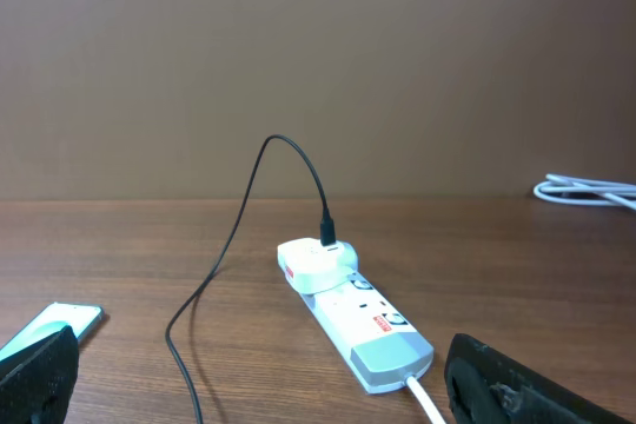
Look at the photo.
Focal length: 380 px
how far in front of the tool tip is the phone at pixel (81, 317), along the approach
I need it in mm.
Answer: 234 mm
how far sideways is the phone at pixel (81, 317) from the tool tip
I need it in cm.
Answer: left: 18.5 cm
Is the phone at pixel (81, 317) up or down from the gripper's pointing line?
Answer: down
